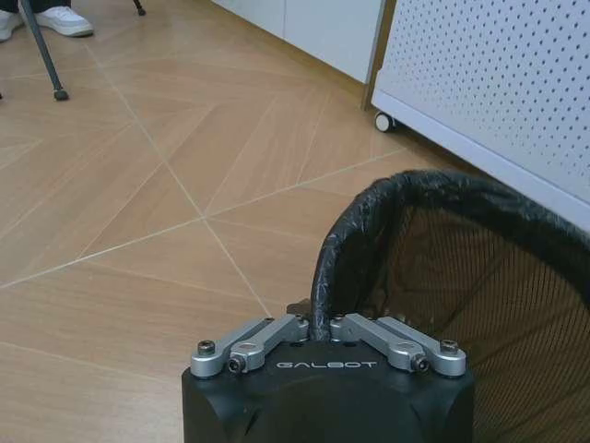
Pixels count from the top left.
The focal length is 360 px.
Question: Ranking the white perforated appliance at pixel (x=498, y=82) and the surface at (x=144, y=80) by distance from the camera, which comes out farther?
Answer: surface at (x=144, y=80)

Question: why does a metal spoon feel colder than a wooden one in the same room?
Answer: Metal conducts heat away from your hand faster than wood does.

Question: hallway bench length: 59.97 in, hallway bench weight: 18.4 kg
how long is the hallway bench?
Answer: The hallway bench is 59.97 in long.

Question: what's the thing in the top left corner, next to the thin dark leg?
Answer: It's a pair of white shoes on someone's feet.

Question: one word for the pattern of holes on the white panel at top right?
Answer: Dotted

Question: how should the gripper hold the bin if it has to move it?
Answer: Grip the rim firmly, lift slowly, keep it upright.

